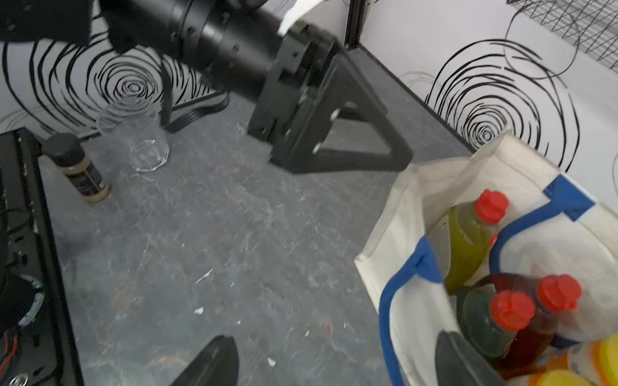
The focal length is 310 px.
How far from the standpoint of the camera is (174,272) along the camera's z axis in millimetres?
464

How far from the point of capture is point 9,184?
0.523 m

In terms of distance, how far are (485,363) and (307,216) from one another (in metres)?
0.442

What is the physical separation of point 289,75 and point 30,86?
1.935ft

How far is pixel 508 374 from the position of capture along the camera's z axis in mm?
304

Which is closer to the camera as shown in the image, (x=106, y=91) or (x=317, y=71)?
(x=317, y=71)

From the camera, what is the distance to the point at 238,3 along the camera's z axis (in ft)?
0.578

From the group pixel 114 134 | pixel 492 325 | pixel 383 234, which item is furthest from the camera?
pixel 114 134

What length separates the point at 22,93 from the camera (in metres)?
0.545

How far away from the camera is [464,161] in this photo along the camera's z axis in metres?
0.293

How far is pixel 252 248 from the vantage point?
1.595 ft

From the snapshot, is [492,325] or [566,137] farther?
[566,137]

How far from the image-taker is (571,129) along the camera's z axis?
0.473 m

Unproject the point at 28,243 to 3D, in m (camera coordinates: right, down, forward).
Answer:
(-0.388, 0.063, 0.467)

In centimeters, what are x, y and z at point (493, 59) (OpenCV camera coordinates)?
(35.7, -24.1, 54.2)

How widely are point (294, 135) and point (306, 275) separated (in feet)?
1.083

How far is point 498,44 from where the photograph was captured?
1.719ft

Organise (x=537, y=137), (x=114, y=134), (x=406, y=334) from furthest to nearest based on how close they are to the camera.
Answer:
(x=114, y=134)
(x=537, y=137)
(x=406, y=334)

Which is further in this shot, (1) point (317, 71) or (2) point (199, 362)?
(1) point (317, 71)

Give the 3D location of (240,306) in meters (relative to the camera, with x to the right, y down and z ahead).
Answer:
(-0.092, 0.146, 0.441)

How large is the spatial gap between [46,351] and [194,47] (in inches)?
16.15

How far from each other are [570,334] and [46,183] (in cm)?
76.3

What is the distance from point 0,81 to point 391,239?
64.4cm
